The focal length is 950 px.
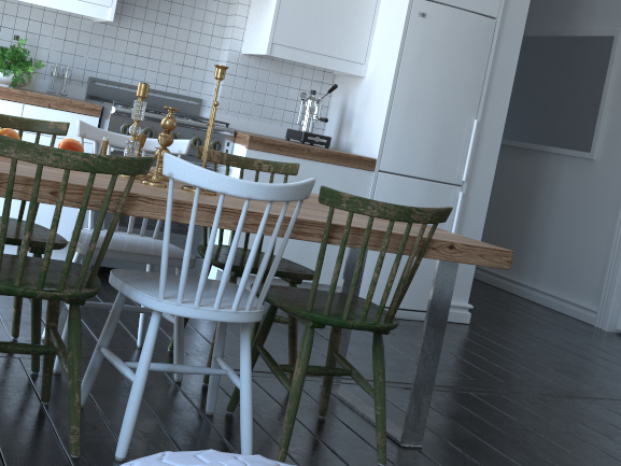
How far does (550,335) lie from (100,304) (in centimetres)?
348

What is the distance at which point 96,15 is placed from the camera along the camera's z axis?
16.2ft

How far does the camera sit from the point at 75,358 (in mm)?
2552

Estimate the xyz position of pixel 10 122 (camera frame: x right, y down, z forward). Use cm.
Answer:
(-110, -40, 341)

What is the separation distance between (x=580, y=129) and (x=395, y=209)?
15.5ft

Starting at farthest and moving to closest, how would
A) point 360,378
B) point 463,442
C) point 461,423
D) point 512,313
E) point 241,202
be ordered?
point 512,313
point 461,423
point 463,442
point 360,378
point 241,202

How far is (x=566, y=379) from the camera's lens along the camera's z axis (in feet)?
15.9

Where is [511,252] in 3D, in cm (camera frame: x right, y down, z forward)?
(65, 6, 311)

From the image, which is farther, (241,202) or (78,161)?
(241,202)

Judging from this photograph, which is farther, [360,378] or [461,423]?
[461,423]

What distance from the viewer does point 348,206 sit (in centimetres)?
275

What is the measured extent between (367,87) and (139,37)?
137cm

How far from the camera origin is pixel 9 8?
509cm

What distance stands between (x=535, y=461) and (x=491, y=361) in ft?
4.97

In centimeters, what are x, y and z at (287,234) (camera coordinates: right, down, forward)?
(-7, 0, 271)

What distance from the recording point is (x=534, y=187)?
7551mm

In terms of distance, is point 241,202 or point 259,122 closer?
point 241,202

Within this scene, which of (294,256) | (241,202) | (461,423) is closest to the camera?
(241,202)

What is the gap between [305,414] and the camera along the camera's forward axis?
3366 mm

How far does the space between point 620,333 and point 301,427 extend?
14.2ft

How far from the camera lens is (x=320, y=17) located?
533cm

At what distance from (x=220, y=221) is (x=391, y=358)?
204cm

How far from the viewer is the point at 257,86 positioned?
5.65 m
